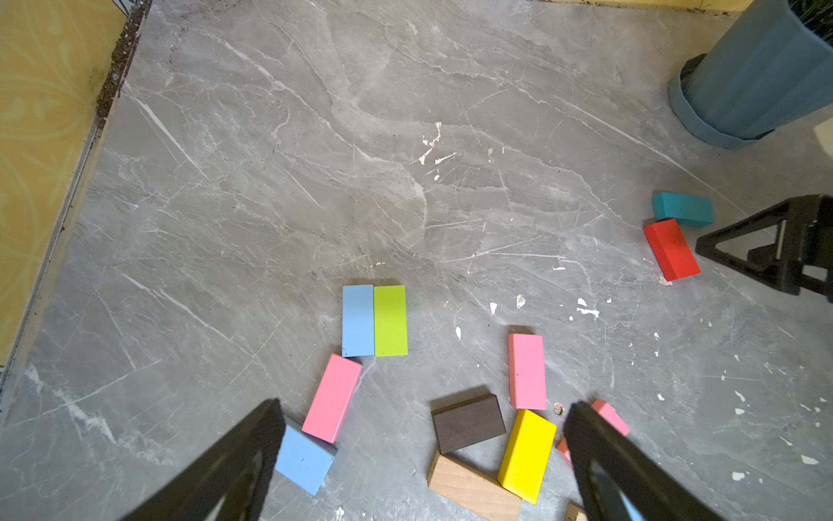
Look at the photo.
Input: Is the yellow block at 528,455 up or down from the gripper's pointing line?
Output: In the tool frame, pointing straight at the yellow block at 528,455 requires the gripper to move down.
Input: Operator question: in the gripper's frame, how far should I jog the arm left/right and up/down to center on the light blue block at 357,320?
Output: The gripper should go 5.6 centimeters to the left and 8.5 centimeters down.
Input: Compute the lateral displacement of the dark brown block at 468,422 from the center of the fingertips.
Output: It comes to 4.3 centimeters to the right.
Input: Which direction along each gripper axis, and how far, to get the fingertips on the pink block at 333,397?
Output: The fingertips will meet the pink block at 333,397 after a gripper-frame move of 7.3 centimeters to the left, 12.7 centimeters down and 10.6 centimeters forward.
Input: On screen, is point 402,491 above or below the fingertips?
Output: In the photo, point 402,491 is below the fingertips.
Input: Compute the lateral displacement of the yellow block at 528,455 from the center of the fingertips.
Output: It comes to 9.3 centimeters to the right.
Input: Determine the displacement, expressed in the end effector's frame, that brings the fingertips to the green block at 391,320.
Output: The fingertips will meet the green block at 391,320 after a gripper-frame move of 2.6 centimeters to the left, 8.7 centimeters down and 15.3 centimeters forward.
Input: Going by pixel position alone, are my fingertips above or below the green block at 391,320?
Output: In the 2D image, the fingertips are below the green block at 391,320.
